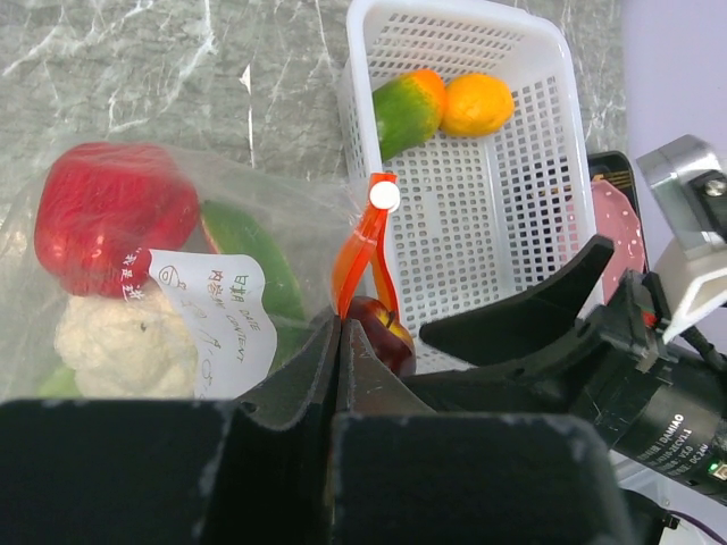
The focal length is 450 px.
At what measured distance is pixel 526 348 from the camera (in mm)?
257

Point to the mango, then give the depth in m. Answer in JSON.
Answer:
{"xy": [406, 108], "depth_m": 0.399}

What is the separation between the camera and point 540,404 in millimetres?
180

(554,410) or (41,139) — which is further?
(41,139)

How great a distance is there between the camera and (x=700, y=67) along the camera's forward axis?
25.26 inches

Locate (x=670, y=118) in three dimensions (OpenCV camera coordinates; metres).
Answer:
(0.476, -0.242, 0.677)

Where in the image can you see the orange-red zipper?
(364,256)

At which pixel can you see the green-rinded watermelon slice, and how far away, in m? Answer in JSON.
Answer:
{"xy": [267, 248], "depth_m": 0.290}

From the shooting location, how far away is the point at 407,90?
0.40 metres

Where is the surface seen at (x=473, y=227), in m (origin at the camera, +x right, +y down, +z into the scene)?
(0.128, -0.055, 0.512)

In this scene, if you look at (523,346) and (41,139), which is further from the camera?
(41,139)

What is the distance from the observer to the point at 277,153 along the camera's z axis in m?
0.41

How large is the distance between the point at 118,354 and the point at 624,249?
65.1 cm

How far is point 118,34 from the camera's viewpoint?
34.5 centimetres

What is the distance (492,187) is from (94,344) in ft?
1.43

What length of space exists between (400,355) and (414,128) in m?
0.24

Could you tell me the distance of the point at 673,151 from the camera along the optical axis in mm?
170

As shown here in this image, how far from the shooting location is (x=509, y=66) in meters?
0.47

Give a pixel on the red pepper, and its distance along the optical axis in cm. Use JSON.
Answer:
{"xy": [115, 217], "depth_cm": 25.4}

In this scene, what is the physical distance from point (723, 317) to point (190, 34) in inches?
29.99

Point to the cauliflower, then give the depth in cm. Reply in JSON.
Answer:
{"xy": [119, 342], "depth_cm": 27.2}

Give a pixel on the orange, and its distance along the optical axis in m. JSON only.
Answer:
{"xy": [477, 102], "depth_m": 0.448}

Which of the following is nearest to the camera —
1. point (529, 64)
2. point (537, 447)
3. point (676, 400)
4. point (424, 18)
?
point (537, 447)
